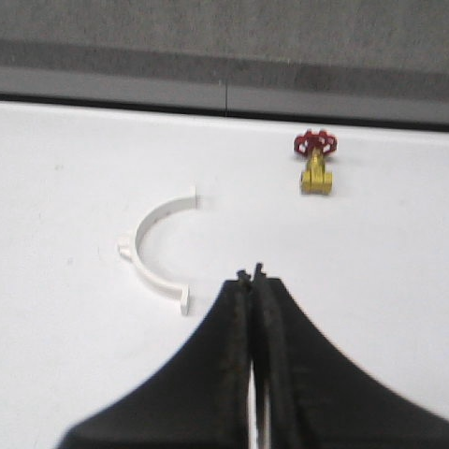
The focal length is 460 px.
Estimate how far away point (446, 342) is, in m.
0.409
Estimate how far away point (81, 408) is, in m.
0.359
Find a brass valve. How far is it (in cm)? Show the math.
Location: (311, 145)
Opposite edges: (315, 134), (315, 192)
Size in pixels = 192 − 134 = 58 px
Real size ≈ 7.1 cm
Depth = focal length × real size ÷ size in pixels = 460 × 7.1 ÷ 58 = 56.3 cm
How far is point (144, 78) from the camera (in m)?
0.584
